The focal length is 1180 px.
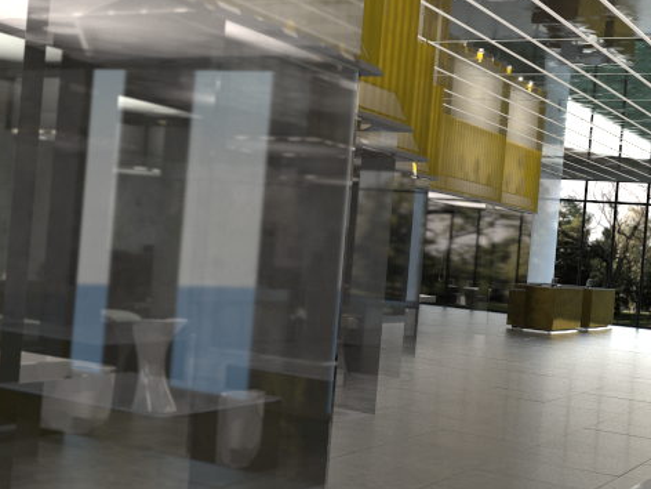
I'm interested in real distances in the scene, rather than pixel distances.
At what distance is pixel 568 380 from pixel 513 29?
26.0ft

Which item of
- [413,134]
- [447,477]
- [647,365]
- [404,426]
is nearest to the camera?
[447,477]

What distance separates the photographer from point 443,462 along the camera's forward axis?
13.2 meters

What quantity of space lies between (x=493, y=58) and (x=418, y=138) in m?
2.49

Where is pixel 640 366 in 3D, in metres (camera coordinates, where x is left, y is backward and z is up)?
(-7.33, -29.75, -2.89)

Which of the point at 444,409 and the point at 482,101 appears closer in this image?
the point at 444,409

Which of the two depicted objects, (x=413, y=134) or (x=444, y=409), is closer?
(x=444, y=409)

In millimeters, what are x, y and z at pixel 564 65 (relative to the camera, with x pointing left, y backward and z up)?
(-4312, -22672, 3289)

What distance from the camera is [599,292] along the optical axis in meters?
46.4

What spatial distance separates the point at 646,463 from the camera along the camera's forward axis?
14.7 meters

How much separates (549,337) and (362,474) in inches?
1058

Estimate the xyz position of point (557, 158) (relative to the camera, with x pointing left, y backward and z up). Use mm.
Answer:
(-7783, -42217, 2963)

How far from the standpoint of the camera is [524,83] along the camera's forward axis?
25.2 metres

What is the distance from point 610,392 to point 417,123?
20.3 feet

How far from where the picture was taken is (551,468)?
13.5m

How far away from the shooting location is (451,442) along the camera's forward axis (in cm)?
1462

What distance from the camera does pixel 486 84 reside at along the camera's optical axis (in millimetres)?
25773

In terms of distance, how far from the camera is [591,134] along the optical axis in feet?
112

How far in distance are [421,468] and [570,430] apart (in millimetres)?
4896

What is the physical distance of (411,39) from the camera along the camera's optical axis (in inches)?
638

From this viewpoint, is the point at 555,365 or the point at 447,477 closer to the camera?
the point at 447,477

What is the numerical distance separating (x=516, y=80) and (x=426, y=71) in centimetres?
429

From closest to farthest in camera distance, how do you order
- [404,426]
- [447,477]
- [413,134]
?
[447,477] → [404,426] → [413,134]
